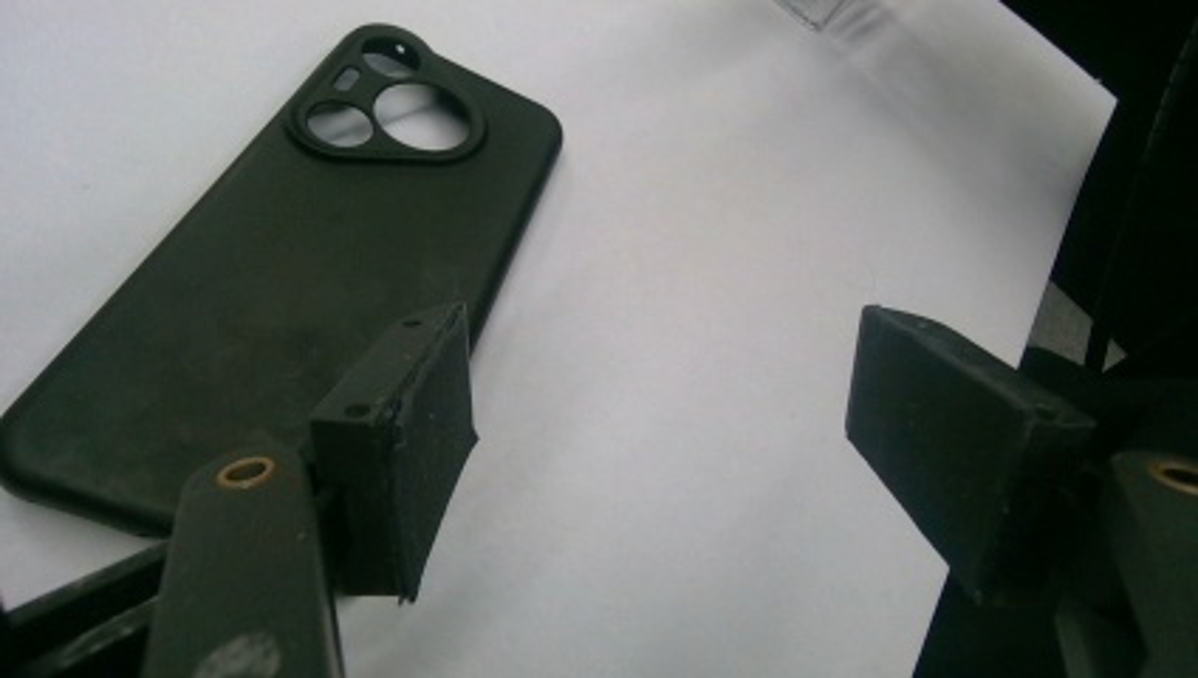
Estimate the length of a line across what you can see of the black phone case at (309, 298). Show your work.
Physical size ~ 16.1 cm
Opposite edges: (109, 520), (500, 89)
Size in the image = sqrt((500 - 109)**2 + (520 - 89)**2) = 582 px
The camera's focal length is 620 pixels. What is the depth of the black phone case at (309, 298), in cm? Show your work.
Depth = focal length * physical size / size in the image = 620 * 16.1 / 582 = 17.2 cm
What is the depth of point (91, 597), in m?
0.060
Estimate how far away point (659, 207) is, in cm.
22.6
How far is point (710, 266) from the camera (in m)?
0.220
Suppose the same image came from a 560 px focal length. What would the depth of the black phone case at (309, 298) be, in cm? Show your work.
Depth = focal length * physical size / size in the image = 560 * 16.1 / 582 = 15.5 cm
